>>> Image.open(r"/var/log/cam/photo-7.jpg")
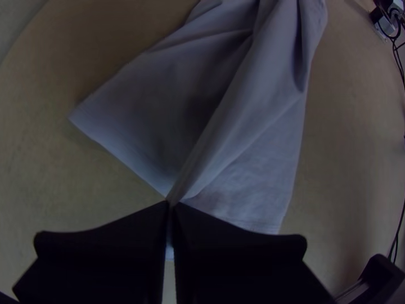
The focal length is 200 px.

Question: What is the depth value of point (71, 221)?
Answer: 14.8cm

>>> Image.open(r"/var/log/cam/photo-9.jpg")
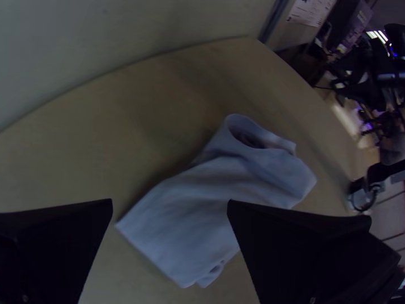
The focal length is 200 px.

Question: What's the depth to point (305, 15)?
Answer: 94.0cm

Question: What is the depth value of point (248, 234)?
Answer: 8.4cm

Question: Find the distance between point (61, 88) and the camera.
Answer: 32.3cm

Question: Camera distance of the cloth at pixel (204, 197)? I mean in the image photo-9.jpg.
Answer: 27.7cm

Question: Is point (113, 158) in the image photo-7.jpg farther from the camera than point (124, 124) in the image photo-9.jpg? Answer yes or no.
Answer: no

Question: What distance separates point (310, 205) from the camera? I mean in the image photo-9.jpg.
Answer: 39.2cm

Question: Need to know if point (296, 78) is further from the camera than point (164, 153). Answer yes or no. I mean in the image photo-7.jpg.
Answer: yes

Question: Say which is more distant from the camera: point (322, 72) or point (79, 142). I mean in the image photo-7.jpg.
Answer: point (322, 72)

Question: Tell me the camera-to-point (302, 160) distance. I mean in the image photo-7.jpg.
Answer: 18.3cm

